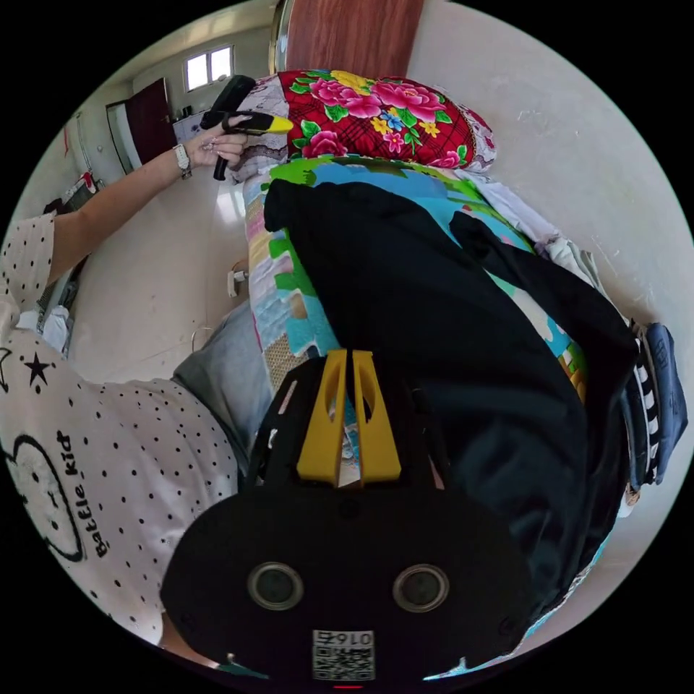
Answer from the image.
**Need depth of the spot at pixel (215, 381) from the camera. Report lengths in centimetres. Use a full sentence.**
The camera is separated from the spot at pixel (215, 381) by 42.0 centimetres.

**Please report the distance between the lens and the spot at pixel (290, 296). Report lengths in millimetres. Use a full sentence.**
The z-distance from the camera to the spot at pixel (290, 296) is 305 millimetres.

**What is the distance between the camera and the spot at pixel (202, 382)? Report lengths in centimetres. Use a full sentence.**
From the viewpoint of this photo, the spot at pixel (202, 382) is 40.7 centimetres away.

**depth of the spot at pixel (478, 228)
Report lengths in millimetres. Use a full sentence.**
The depth of the spot at pixel (478, 228) is 359 millimetres.

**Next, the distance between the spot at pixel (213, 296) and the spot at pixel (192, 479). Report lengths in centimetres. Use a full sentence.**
In the real scene, the spot at pixel (213, 296) and the spot at pixel (192, 479) are separated by 124.4 centimetres, point to point.

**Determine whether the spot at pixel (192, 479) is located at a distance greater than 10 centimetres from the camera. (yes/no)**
Yes

